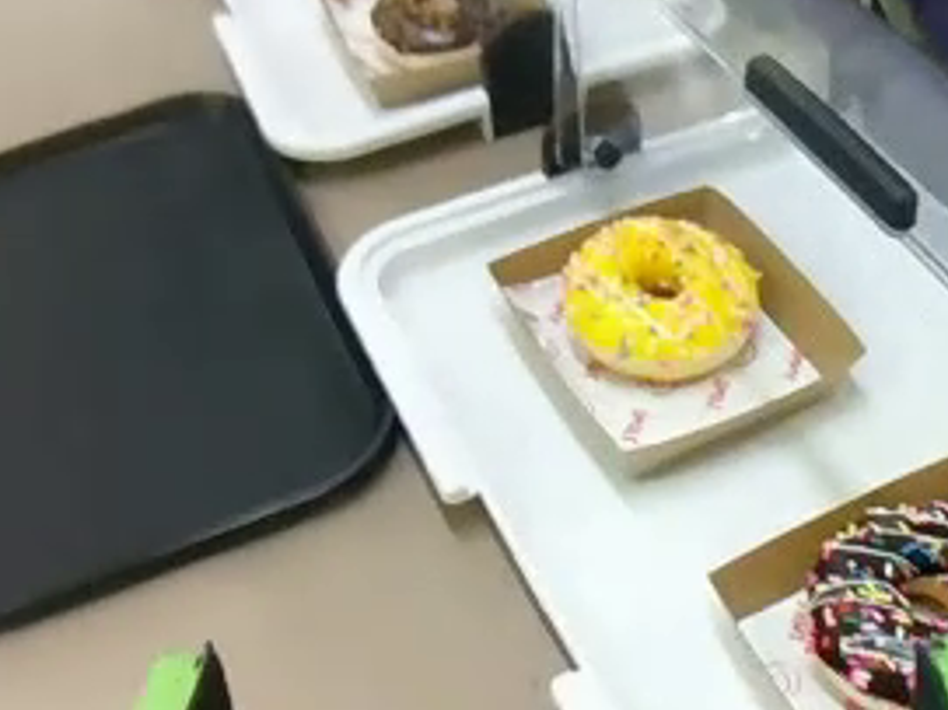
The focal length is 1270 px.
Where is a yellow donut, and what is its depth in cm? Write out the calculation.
Pixel: (662, 299)
Edges: (564, 299), (757, 299)
Span in the image = 757 − 564 = 193 px
Physical span ≈ 9.0 cm
Distance from the camera = focal length × physical span ÷ span in the image = 1270 × 9.0 ÷ 193 = 59.2 cm
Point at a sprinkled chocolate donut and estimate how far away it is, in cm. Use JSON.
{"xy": [904, 578], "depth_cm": 47.2}
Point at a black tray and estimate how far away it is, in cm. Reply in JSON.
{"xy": [117, 372], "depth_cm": 59.6}
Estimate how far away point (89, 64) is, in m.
0.801
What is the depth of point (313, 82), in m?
0.765
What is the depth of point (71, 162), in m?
0.722
